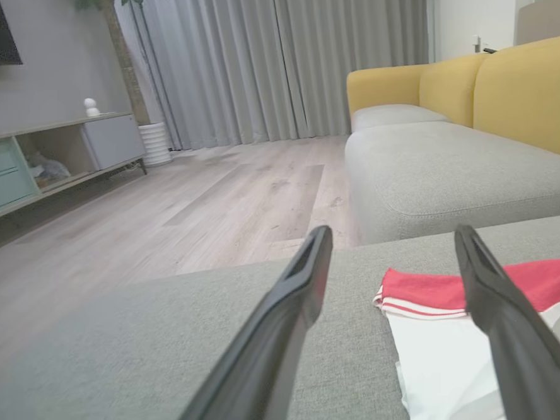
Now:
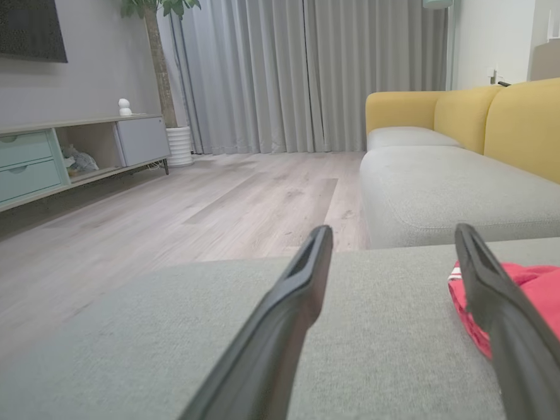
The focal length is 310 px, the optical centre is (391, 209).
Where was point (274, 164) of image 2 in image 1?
[257, 155]
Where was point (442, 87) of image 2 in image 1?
[425, 60]
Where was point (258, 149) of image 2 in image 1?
[239, 140]
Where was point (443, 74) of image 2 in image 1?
[425, 46]
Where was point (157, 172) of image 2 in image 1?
[135, 173]
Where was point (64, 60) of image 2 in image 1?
[18, 61]
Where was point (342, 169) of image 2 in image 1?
[328, 154]
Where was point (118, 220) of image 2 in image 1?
[95, 228]
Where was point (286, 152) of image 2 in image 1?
[269, 141]
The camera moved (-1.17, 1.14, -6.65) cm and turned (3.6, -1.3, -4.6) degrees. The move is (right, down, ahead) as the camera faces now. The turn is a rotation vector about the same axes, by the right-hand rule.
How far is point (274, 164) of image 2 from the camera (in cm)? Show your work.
Match in image 1: (257, 155)
Lens distortion: small
Without the rotation = (257, 155) rotated by (-3.6, 1.3, 4.6) degrees = (270, 165)
Parallax in x = 270 - 274 = -4 px, too small to triangulate
Estimated depth ≈ 289.4 cm
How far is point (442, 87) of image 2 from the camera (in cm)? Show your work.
Match in image 1: (425, 60)
Lens distortion: small
Without the rotation = (425, 60) rotated by (-3.6, 1.3, 4.6) degrees = (442, 86)
Parallax in y = 86 - 87 = -1 px, too small to triangulate
Estimated depth ≈ 347.0 cm
